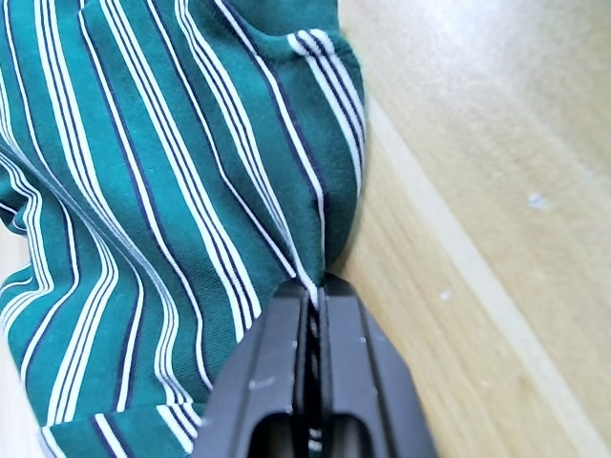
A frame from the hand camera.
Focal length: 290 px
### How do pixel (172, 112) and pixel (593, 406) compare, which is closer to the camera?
pixel (593, 406)

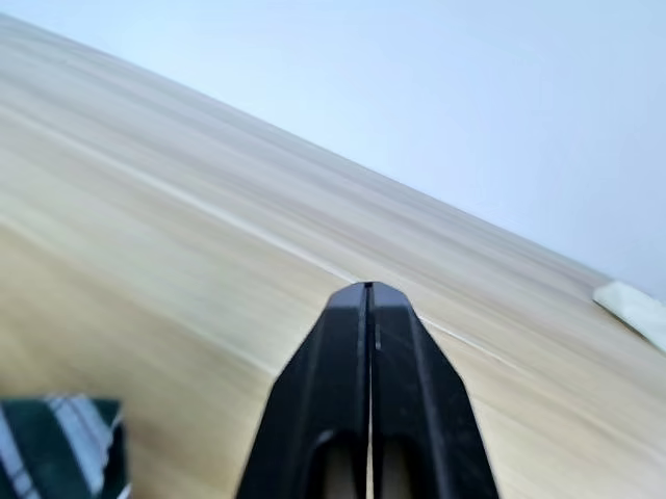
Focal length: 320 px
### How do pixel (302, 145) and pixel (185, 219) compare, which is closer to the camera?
pixel (185, 219)

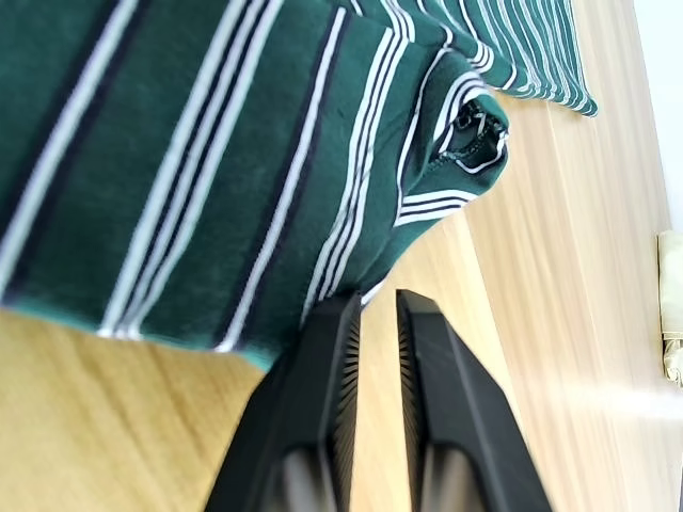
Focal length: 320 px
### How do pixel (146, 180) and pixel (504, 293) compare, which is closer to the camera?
pixel (146, 180)

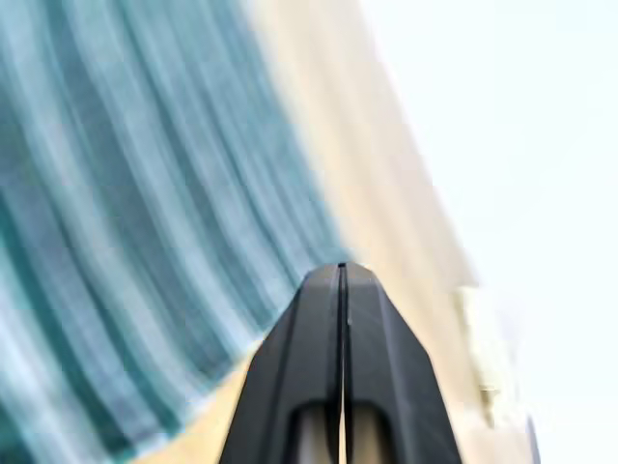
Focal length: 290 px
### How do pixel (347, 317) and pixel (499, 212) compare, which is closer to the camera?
pixel (347, 317)

